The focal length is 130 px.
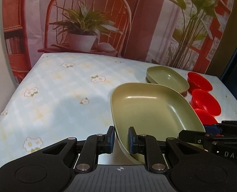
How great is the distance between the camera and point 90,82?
1.220ft

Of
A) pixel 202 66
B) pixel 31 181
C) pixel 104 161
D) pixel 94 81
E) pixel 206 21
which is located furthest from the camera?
pixel 202 66

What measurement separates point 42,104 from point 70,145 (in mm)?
255

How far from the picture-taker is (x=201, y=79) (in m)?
0.444

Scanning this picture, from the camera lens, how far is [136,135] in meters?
0.115

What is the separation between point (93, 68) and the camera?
0.435 metres

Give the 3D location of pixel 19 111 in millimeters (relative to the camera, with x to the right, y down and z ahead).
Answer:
(-249, 37, 249)

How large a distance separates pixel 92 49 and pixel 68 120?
424mm

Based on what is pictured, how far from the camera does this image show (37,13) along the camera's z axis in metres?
0.432

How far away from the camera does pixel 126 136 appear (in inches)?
6.33

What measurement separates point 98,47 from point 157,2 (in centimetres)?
34.9

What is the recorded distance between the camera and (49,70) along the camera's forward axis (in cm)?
38.9

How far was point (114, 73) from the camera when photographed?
432 mm

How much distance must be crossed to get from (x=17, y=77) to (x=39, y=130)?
0.710 m

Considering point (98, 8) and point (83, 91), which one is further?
point (98, 8)

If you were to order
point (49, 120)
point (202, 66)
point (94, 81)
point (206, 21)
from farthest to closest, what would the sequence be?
point (202, 66), point (206, 21), point (94, 81), point (49, 120)

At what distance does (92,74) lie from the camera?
1.330 ft

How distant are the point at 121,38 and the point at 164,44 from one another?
0.212m

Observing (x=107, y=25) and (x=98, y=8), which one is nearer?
(x=98, y=8)

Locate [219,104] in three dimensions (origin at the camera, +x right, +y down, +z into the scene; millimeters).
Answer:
(324, 27, 321)

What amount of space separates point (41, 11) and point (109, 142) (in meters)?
0.658

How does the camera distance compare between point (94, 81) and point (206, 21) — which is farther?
point (206, 21)

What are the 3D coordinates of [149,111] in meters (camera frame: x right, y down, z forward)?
(0.051, 0.025, 0.205)
